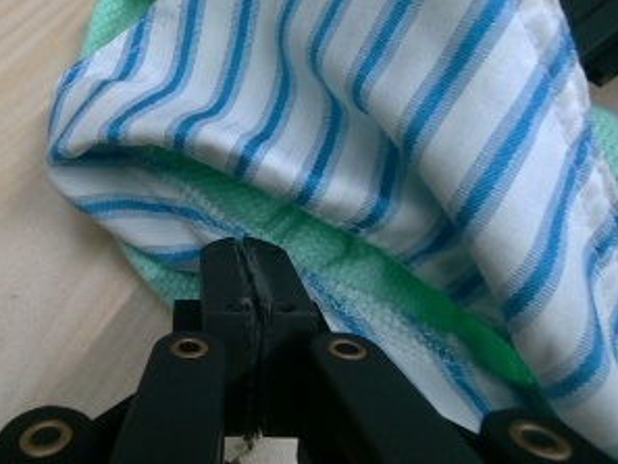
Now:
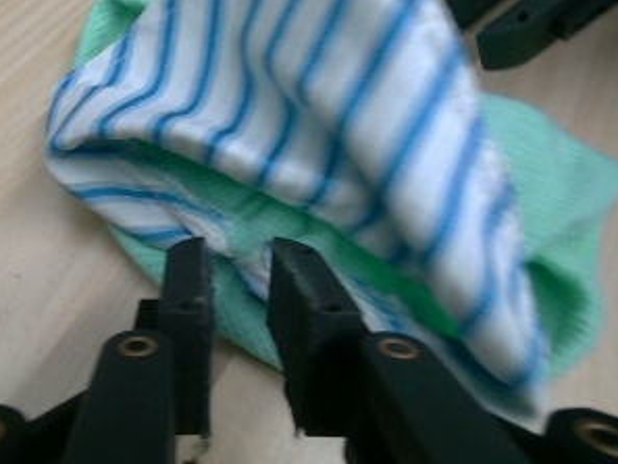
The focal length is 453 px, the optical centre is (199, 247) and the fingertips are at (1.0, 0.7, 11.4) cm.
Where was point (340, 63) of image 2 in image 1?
[410, 59]
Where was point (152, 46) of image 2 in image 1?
[172, 34]
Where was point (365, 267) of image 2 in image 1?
[420, 301]
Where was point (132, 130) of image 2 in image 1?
[149, 135]
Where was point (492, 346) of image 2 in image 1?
[595, 418]
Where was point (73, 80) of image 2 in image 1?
[80, 72]
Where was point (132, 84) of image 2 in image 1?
[148, 78]
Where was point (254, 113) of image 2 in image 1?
[292, 116]
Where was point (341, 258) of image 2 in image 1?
[390, 288]
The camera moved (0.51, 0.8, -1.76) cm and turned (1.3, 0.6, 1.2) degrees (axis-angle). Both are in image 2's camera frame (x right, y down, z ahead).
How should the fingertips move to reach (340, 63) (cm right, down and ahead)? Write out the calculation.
In image 1: (410, 59)
Lens distortion: small
With the camera's turn undone = (410, 59) rotated by (-1.3, -0.6, -1.2) degrees = (399, 68)
Disparity in x = 399 − 340 = 59 px
Pixels from centre = 399 − 199 = 200 px
Depth = (focal length × move right − pixels from centre × move ahead) ÷ disparity = (453 × 0.51 − 200 × (-1.76)) ÷ 59 = (231.03 − (-352)) ÷ 59 = 583.03 ÷ 59 = 9.9 cm
Right of the camera = (x − centre x) × depth ÷ focal length = (340 − 199) × 9.9 ÷ 453 = 3.1 cm
Down from the camera = (y − centre y) × depth ÷ focal length = (63 − 247) × 9.9 ÷ 453 = -4.0 cm
Offset = (right, down, depth) − fingertips = (3.1, -4.0, 9.9) − (1.0, 0.7, 11.4) = (2.1, -4.7, -1.5) cm
Between the fingers? no
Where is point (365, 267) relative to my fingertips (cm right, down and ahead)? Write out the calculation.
In image 1: (420, 301)
Lens distortion: small
With the camera's turn undone = (420, 301) rotated by (-1.3, -0.6, -1.2) degrees = (416, 307)
Disparity in x = 416 − 365 = 51 px
Pixels from centre = 416 − 199 = 217 px
Depth = (focal length × move right − pixels from centre × move ahead) ÷ disparity = (453 × 0.51 − 217 × (-1.76)) ÷ 51 = (231.03 − (-381.92)) ÷ 51 = 612.95 ÷ 51 = 12.0 cm
Right of the camera = (x − centre x) × depth ÷ focal length = (365 − 199) × 12.0 ÷ 453 = 4.4 cm
Down from the camera = (y − centre y) × depth ÷ focal length = (267 − 247) × 12.0 ÷ 453 = 0.5 cm
Offset = (right, down, depth) − fingertips = (4.4, 0.5, 12.0) − (1.0, 0.7, 11.4) = (3.4, -0.2, 0.6) cm
Between the fingers? maybe
